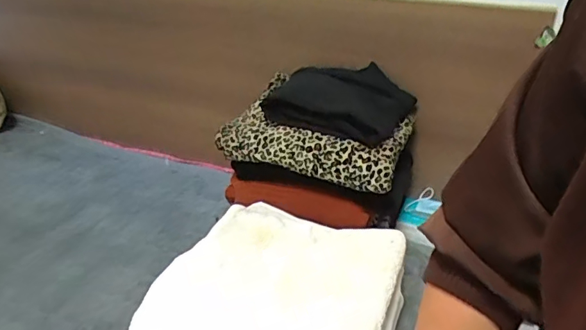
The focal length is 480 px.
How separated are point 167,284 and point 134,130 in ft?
2.44

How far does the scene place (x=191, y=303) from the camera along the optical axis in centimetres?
61.5

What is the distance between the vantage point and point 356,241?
0.72 metres

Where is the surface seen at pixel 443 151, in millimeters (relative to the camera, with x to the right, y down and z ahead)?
(296, -26, 937)

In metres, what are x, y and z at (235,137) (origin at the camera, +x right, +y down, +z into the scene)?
(-0.099, -0.048, 0.825)

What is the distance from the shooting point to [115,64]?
3.547ft

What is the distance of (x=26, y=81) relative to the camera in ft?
4.40

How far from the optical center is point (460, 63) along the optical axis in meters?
0.90

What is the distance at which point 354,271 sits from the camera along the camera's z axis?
0.67 meters

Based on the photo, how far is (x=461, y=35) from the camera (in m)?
0.88

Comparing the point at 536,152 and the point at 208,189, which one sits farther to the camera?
the point at 208,189

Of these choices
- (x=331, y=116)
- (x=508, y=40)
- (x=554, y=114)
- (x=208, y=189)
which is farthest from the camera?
(x=208, y=189)

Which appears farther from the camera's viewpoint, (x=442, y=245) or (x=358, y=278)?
(x=358, y=278)

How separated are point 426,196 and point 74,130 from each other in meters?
1.04

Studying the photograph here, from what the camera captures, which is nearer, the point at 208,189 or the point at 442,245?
the point at 442,245

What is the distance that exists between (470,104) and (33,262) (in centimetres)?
87.9

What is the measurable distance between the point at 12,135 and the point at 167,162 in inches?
18.46

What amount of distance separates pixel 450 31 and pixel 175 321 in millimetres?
687

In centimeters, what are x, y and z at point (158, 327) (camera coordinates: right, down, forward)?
(-16.7, 20.1, 58.9)

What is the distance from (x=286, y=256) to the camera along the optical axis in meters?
0.69

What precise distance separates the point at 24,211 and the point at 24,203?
0.130 feet

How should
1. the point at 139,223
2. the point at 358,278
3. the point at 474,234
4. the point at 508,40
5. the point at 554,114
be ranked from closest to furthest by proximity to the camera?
1. the point at 554,114
2. the point at 474,234
3. the point at 358,278
4. the point at 508,40
5. the point at 139,223

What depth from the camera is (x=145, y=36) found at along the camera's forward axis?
0.98 m
